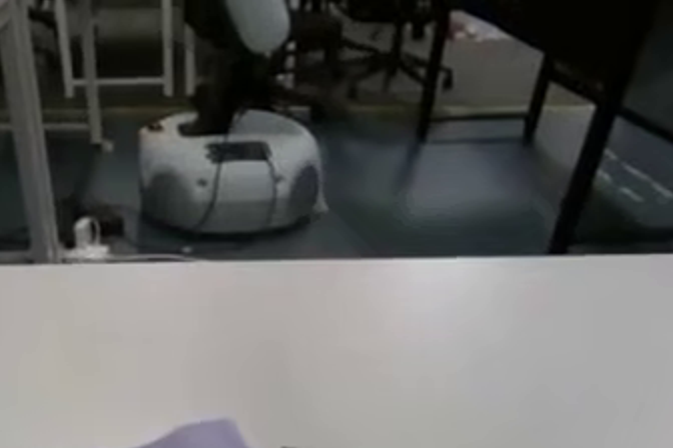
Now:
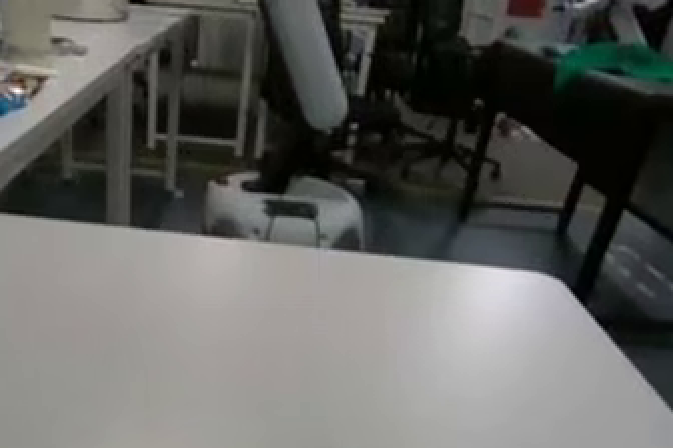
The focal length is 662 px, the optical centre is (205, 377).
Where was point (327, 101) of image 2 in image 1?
[265, 20]
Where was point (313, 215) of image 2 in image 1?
[264, 155]
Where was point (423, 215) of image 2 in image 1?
[380, 137]
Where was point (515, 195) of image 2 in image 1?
[473, 103]
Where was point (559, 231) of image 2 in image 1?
[527, 137]
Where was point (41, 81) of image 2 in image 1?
out of view
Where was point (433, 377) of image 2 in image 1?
out of view
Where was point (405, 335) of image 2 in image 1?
out of view
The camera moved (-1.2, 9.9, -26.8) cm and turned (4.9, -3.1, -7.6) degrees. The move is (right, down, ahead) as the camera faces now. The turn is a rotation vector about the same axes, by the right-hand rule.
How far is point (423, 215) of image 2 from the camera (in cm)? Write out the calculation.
Same point in image 1: (380, 137)
Lens distortion: small
With the camera's turn undone = (380, 137) rotated by (-4.9, 3.1, 7.6) degrees = (440, 223)
Disparity in x = 440 - 423 = 17 px
Pixels from centre = 440 - 205 = 235 px
Depth = (focal length × move right - pixels from centre × move ahead) / disparity = (662 × (-1.2) - 235 × (-26.8)) / 17 = (-794.4 - (-6298)) / 17 = 5503.6 / 17 = 323.7 cm
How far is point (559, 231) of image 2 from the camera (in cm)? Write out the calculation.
Same point in image 1: (527, 137)
Lens distortion: small
With the camera's turn undone = (527, 137) rotated by (-4.9, 3.1, 7.6) degrees = (590, 240)
Disparity in x = 590 - 559 = 31 px
Pixels from centre = 590 - 205 = 385 px
Depth = (focal length × move right - pixels from centre × move ahead) / disparity = (662 × (-1.2) - 385 × (-26.8)) / 31 = (-794.4 - (-10318)) / 31 = 9523.6 / 31 = 307.2 cm
